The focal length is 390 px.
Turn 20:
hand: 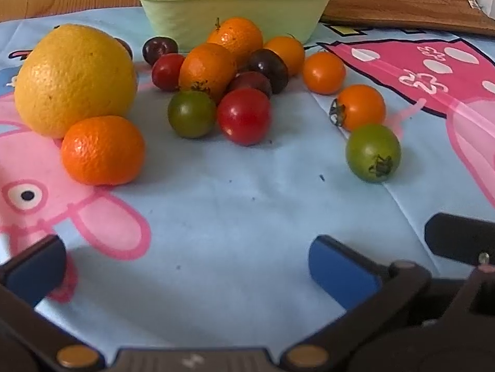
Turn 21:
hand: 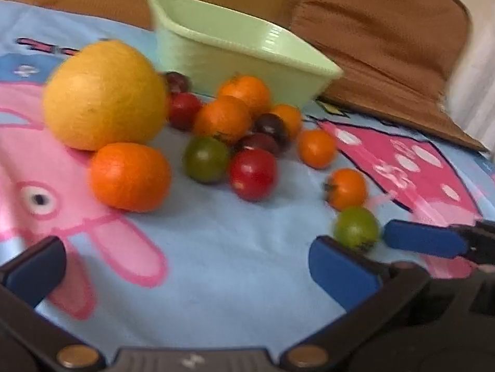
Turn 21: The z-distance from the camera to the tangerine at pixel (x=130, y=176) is 16.8 centimetres.
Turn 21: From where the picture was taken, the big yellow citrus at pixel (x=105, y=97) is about 17.8 centimetres away.
